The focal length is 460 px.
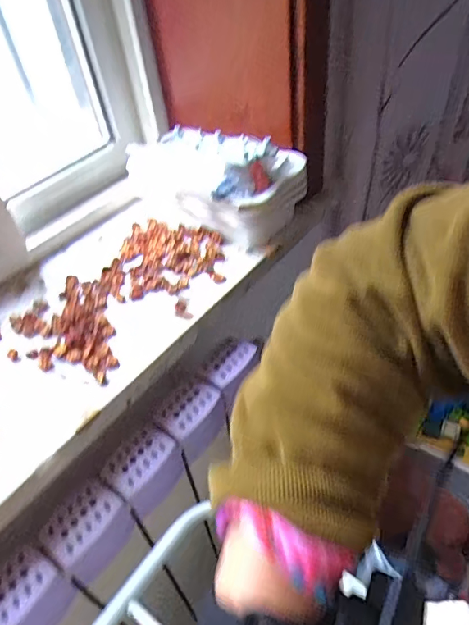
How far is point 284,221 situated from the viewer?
0.655 metres

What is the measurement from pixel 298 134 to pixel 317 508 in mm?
535

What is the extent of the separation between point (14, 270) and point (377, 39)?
0.707 metres

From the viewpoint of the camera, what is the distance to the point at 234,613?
20.2 centimetres

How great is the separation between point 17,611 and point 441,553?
2.219 ft

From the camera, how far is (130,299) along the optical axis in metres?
0.579

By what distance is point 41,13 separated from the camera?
70.7cm

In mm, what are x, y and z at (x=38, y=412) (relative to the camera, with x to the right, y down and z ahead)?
(-203, 103, 478)

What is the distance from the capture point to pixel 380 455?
23.3cm

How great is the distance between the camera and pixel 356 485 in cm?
22.1

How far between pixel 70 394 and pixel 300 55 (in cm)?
46.1

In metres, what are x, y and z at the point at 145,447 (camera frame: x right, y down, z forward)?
(-0.097, 0.147, 0.503)

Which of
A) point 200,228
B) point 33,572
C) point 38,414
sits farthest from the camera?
point 200,228

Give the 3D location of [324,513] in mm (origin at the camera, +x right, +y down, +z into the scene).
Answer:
(41, 91, 209)

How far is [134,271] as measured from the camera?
613mm

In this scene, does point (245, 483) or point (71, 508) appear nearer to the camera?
point (245, 483)

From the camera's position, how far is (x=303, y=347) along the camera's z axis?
0.245 metres

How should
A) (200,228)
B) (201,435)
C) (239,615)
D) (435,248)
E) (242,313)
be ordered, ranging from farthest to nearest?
(242,313) → (200,228) → (201,435) → (435,248) → (239,615)

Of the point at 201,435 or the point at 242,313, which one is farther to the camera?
the point at 242,313

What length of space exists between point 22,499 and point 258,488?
0.300 m

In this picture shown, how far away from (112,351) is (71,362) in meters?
0.046

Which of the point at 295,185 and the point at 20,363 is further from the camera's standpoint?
the point at 295,185

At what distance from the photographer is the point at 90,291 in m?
0.595
